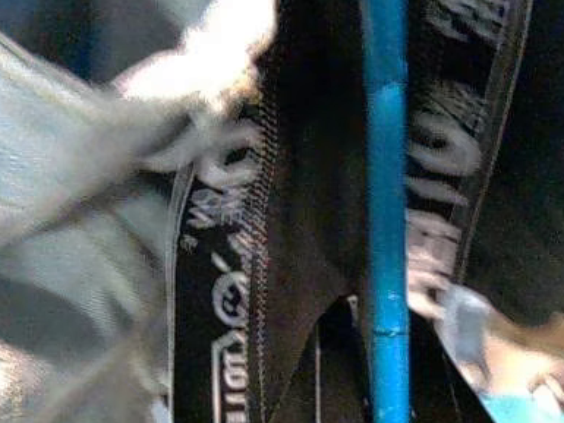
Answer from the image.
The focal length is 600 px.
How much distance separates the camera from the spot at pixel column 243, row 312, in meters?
Maybe 0.128 meters.
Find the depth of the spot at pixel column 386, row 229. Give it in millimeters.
72 millimeters, roughly.
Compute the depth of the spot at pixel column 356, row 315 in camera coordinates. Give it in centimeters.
Looks like 8.8 centimeters.
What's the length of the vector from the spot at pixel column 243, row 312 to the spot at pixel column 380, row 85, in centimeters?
Somewhere around 6.8 centimeters.
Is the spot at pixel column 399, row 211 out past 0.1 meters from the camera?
no
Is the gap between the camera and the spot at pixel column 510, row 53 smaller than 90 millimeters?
no
